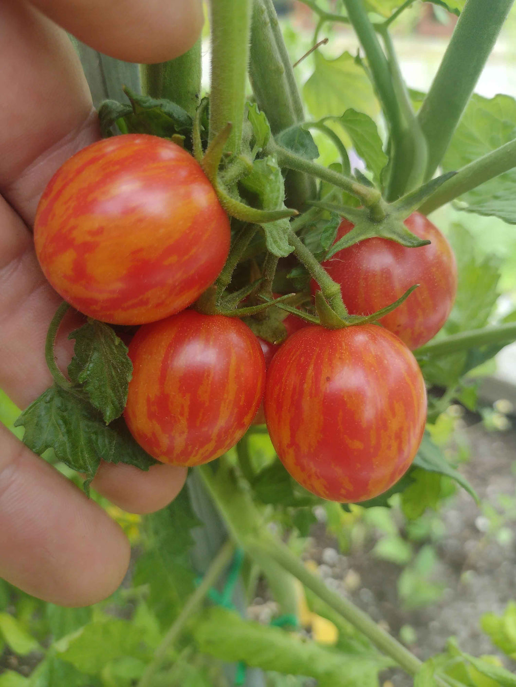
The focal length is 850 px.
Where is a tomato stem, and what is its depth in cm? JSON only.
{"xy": [328, 176], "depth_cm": 16.3}
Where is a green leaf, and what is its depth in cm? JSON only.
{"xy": [78, 433], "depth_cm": 18.2}
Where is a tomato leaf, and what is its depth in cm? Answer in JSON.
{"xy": [283, 651], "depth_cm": 22.8}
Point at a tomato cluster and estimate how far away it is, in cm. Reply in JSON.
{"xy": [216, 361], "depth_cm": 16.6}
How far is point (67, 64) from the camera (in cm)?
18.1
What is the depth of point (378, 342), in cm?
16.8
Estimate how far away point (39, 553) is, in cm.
19.5
